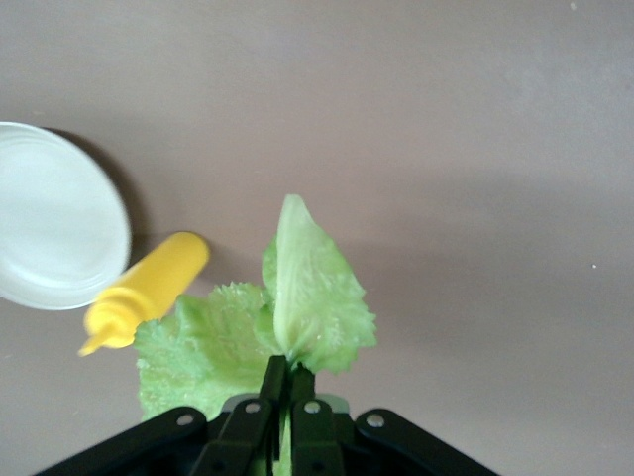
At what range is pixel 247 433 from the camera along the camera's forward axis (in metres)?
0.104

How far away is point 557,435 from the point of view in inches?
18.08

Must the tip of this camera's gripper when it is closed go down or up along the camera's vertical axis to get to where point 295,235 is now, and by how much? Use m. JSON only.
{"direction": "up", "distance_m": 0.061}

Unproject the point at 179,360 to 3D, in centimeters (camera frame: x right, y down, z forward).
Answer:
(-5.8, 5.0, 15.9)

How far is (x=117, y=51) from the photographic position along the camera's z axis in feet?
1.099

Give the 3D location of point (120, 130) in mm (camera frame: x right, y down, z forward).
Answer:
(-188, -103, 359)

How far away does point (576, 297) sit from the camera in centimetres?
39.5

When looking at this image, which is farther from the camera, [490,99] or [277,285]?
[490,99]

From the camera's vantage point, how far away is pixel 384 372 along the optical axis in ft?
1.441

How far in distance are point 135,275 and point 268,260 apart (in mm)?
189

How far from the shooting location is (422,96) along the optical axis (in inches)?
13.22

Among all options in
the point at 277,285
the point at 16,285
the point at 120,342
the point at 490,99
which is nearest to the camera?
the point at 277,285

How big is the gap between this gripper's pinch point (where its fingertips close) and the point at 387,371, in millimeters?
303

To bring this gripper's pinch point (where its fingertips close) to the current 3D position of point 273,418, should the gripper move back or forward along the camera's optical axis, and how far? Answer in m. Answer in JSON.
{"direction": "back", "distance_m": 0.042}

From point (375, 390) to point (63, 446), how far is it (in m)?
0.425

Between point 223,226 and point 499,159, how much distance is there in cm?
27.2

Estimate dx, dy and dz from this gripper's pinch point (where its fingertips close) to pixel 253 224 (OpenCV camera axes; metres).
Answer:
(-0.056, -0.075, 0.221)

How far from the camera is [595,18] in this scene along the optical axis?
0.309 m

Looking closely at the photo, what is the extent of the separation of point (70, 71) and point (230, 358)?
334 millimetres

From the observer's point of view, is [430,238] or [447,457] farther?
[430,238]

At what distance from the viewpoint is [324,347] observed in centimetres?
14.9

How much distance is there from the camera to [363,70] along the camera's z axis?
13.02 inches

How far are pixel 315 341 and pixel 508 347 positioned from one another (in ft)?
1.156

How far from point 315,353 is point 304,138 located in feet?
0.811

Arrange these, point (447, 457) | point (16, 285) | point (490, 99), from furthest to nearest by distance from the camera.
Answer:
point (16, 285) → point (490, 99) → point (447, 457)

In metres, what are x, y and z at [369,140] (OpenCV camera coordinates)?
(0.045, -0.091, 0.351)
